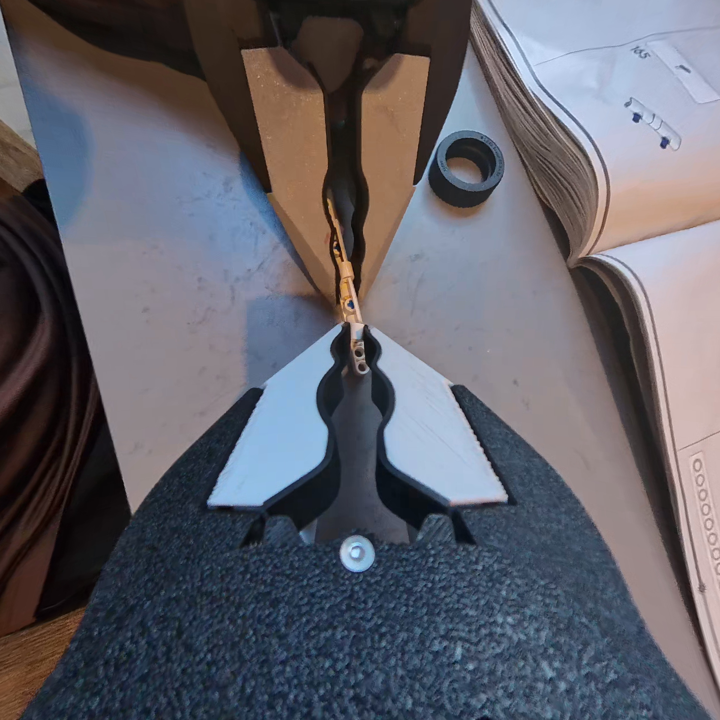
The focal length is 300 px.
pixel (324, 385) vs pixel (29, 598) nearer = Pixel (324, 385).
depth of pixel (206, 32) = 92 millimetres.
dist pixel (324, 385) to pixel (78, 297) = 157 millimetres.
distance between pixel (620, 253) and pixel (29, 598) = 443 millimetres.
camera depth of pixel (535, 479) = 69 millimetres.
